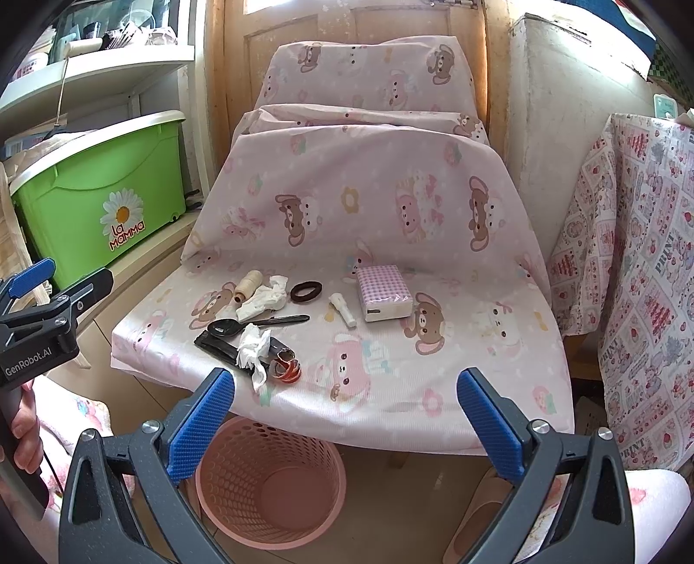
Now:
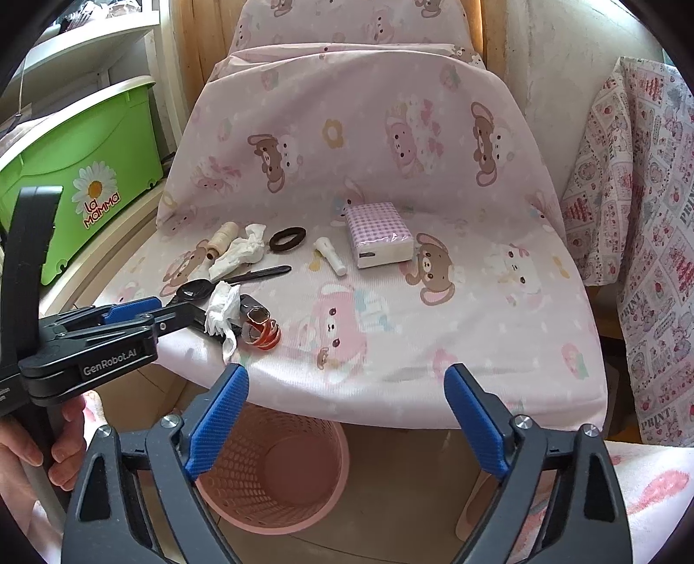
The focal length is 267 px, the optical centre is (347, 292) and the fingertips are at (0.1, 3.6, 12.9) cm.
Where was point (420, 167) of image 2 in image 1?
[422, 234]
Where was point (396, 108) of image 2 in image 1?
[405, 182]
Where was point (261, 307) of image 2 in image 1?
[288, 349]
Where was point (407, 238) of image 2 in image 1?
[407, 299]
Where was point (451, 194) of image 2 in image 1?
[448, 256]
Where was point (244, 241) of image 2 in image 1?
[268, 289]
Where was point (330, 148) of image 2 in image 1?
[347, 213]
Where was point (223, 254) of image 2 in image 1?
[249, 299]
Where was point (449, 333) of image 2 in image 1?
[437, 377]
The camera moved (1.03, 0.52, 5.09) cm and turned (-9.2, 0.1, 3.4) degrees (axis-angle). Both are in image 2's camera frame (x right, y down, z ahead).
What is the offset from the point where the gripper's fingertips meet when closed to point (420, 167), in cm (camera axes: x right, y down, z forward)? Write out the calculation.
Match in image 1: (422, 234)
Lens distortion: too large to triangulate
Estimated depth ≈ 26.8 cm
Right of the camera ≈ 8.2 cm
Down from the camera ≈ -14.1 cm
Offset = (right, down, depth) − fingertips = (8.2, -14.1, 26.8) − (0.1, 3.6, 12.9) = (8.1, -17.7, 13.9) cm
Between the fingers? no
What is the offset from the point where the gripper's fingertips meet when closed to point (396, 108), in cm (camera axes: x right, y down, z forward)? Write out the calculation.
Match in image 1: (405, 182)
Lens distortion: too large to triangulate
Estimated depth ≈ 22.8 cm
Right of the camera ≈ 5.2 cm
Down from the camera ≈ -19.3 cm
Offset = (right, down, depth) − fingertips = (5.2, -19.3, 22.8) − (0.1, 3.6, 12.9) = (5.1, -22.9, 9.9) cm
Between the fingers? no
